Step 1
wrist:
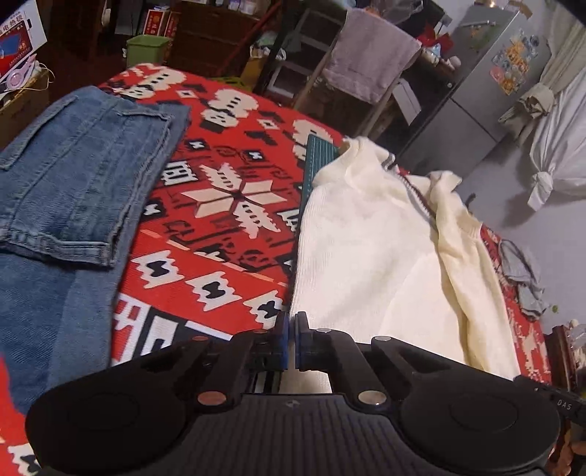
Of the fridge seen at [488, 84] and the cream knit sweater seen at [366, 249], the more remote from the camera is the fridge.
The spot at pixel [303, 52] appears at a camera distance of 137.5cm.
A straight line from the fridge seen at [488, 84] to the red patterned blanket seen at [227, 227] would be 168.6cm long.
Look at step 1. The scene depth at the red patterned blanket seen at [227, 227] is 22.7cm.
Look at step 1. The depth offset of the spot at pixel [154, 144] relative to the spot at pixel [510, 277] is -23.1cm.
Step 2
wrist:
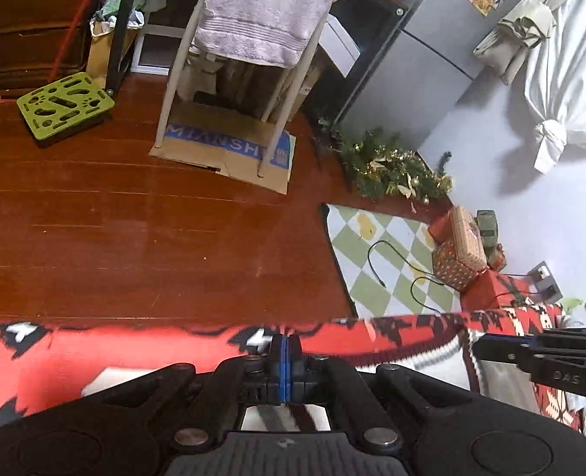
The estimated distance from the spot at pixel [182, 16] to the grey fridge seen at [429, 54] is 105.0cm.
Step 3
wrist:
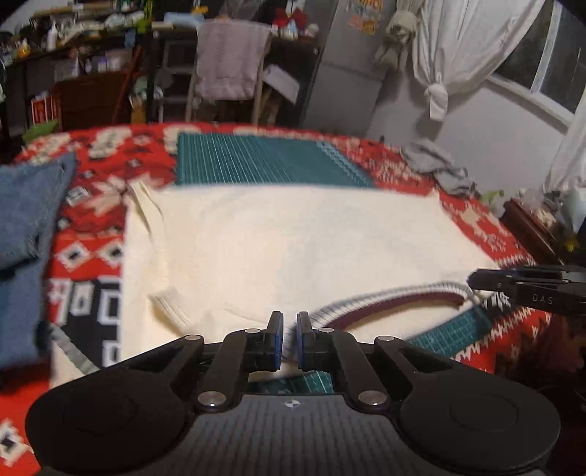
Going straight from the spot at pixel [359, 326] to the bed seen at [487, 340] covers 16.6cm.
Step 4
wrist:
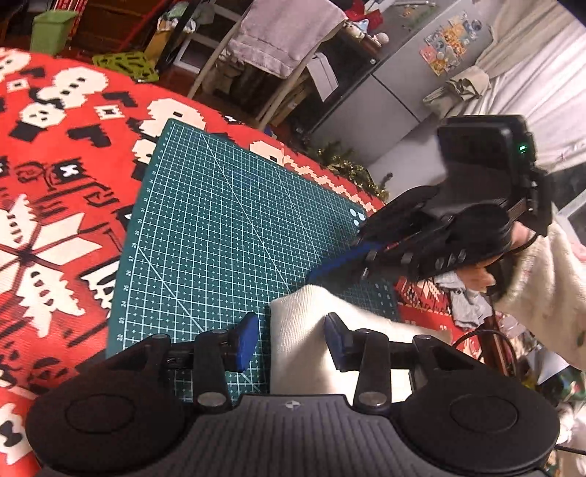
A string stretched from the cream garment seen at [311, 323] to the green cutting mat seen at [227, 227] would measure 10.5cm.
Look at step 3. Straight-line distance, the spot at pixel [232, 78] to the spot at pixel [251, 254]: 109.5cm.
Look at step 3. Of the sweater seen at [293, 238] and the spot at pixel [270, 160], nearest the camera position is the sweater seen at [293, 238].
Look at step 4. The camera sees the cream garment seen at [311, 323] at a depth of 16.5cm.
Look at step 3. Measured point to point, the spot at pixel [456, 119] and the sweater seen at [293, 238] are 148.8cm apart.
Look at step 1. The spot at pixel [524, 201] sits 113.8cm from the camera.
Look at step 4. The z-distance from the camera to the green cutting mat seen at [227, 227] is 21.6cm.
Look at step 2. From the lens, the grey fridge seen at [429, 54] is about 110.1cm away.
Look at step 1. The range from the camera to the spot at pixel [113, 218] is 15.1cm.
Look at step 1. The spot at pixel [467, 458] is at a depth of 3.4cm.
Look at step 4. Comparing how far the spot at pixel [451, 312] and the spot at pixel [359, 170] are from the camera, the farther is the spot at pixel [359, 170].
